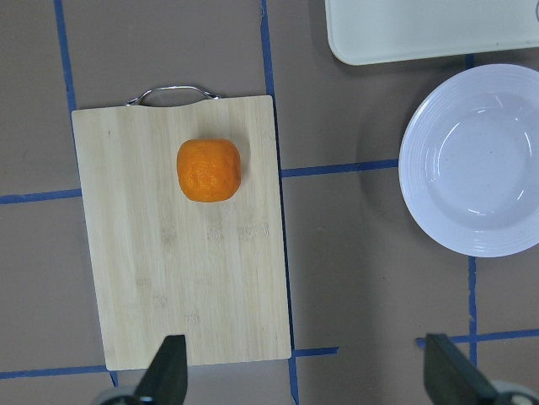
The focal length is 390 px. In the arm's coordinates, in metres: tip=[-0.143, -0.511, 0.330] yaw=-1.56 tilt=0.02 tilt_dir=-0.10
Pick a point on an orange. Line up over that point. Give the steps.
Orange: pixel (208, 164)
Going straight down, the gripper lands at: (283, 227)
Error right in the image ~ -0.077 m
Error up in the image ~ 0.077 m
Image right, in the arm's axes = (cos(yaw), sin(yaw)) = (cos(-1.56), sin(-1.56)) = (0.011, -1.000)
Image up, in the arm's axes = (-sin(yaw), cos(yaw)) = (1.000, 0.011)
Move = error right * image right + error up * image up = -0.077 * (0.011, -1.000) + 0.077 * (1.000, 0.011) = (0.076, 0.078) m
Target = tip + move = (-0.143, -0.511) + (0.076, 0.078) = (-0.067, -0.433) m
Distance to move = sqrt(0.076**2 + 0.078**2) = 0.109 m
Already lined up (within 0.02 m)? 0.109 >= 0.02, so no
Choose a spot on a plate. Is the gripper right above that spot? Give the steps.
Plate: pixel (468, 159)
Going straight down, the gripper lands at: (283, 227)
Error right in the image ~ 0.228 m
Error up in the image ~ 0.078 m
Image right, in the arm's axes = (cos(yaw), sin(yaw)) = (cos(-1.56), sin(-1.56)) = (0.011, -1.000)
Image up, in the arm's axes = (-sin(yaw), cos(yaw)) = (1.000, 0.011)
Move = error right * image right + error up * image up = 0.228 * (0.011, -1.000) + 0.078 * (1.000, 0.011) = (0.081, -0.227) m
Target = tip + move = (-0.143, -0.511) + (0.081, -0.227) = (-0.062, -0.738) m
Distance to move = sqrt(0.081**2 + (-0.227)**2) = 0.241 m
Lined up (within 0.02 m)? 0.241 >= 0.02, so no
